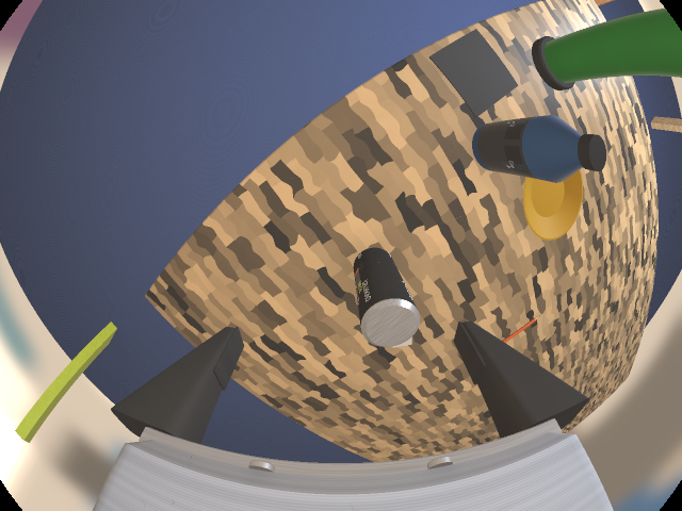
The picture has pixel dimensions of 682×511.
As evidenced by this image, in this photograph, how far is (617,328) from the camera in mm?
425

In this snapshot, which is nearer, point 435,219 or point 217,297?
point 435,219

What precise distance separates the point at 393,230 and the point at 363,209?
47 millimetres

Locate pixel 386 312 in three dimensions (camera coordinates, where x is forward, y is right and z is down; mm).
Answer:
(204, 37, 47)

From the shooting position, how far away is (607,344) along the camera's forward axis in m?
0.447

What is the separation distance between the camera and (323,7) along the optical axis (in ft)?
2.792

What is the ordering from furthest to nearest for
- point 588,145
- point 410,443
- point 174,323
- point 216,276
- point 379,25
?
point 379,25 > point 410,443 > point 174,323 > point 216,276 > point 588,145

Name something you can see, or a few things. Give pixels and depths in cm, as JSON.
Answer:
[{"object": "pencil", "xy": [520, 329], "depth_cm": 38.2}, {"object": "tile", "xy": [474, 71], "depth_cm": 23.5}, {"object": "can", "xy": [384, 299], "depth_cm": 20.5}, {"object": "bottle", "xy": [537, 148], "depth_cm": 16.1}, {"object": "plate", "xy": [552, 205], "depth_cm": 29.7}]

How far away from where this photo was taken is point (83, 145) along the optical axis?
1.020 metres

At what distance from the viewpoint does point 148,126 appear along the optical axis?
1.042 metres

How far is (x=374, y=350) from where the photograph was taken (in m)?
0.390

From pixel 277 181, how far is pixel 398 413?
50.4cm

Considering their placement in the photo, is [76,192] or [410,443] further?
[76,192]

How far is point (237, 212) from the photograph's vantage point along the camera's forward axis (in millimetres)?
306

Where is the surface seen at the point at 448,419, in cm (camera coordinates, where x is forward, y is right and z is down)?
(48.8, 26.0, 39.9)

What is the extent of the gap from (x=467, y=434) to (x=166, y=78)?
2065 millimetres

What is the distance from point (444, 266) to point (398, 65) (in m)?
0.273

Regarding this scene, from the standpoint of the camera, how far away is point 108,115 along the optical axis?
974 mm
